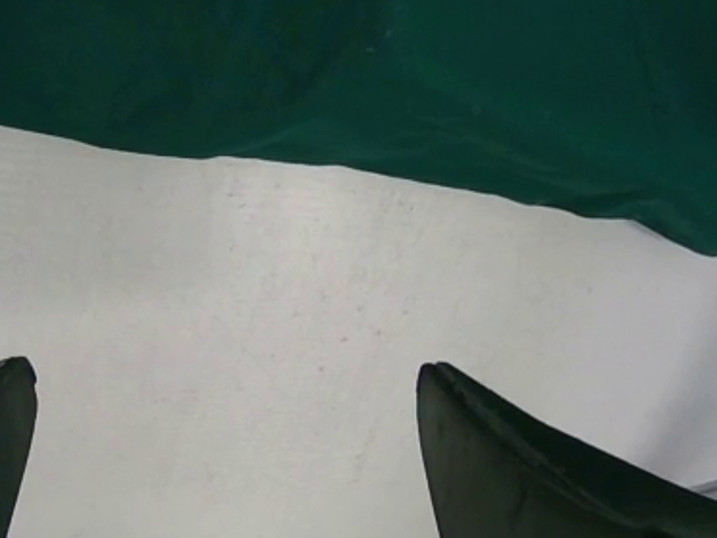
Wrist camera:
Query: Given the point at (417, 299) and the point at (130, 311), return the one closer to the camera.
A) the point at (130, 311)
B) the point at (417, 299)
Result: A) the point at (130, 311)
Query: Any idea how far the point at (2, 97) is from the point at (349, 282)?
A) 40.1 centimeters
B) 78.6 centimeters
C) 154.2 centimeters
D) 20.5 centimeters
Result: D) 20.5 centimeters
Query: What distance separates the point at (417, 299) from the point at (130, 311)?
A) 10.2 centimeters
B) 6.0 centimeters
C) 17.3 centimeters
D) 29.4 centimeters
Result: C) 17.3 centimeters
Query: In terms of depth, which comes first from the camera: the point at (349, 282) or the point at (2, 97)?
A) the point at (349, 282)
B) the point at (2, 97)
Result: B) the point at (2, 97)
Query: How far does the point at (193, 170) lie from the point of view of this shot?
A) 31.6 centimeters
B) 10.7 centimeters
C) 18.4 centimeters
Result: A) 31.6 centimeters
